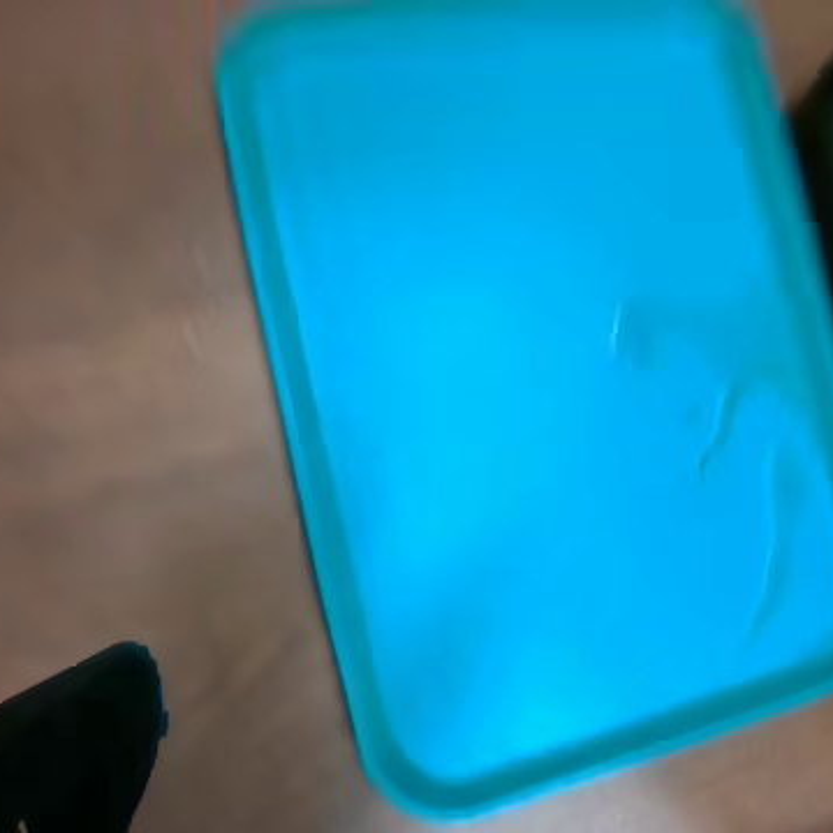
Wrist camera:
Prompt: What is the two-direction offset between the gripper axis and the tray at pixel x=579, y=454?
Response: It's 3.0 centimeters to the right and 12.0 centimeters down.

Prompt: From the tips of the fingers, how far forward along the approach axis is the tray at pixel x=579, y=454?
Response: Roughly 27.9 centimeters ahead of the tips.

